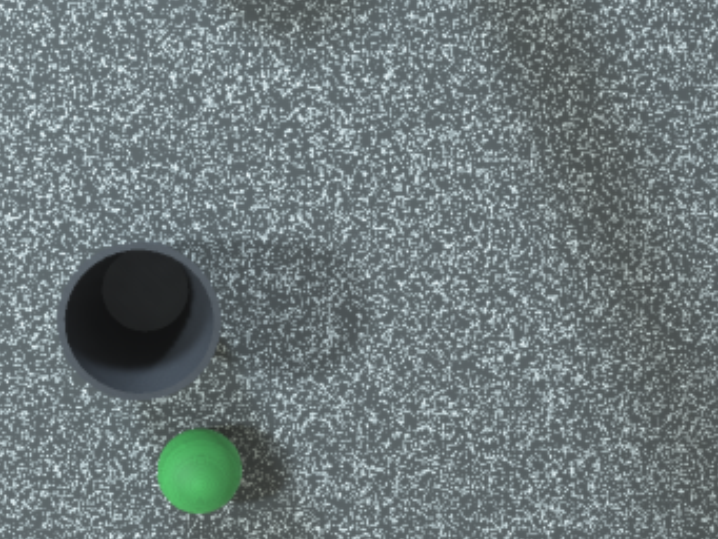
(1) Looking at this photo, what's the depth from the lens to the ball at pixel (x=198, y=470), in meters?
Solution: roughly 0.489 meters
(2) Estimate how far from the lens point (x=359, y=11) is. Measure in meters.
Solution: roughly 0.507 meters
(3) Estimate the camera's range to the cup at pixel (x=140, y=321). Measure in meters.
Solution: roughly 0.509 meters
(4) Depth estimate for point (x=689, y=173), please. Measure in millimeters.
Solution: roughly 546 millimeters
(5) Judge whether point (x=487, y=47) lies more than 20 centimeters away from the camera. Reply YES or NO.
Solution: YES
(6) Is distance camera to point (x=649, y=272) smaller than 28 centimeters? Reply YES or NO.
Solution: NO
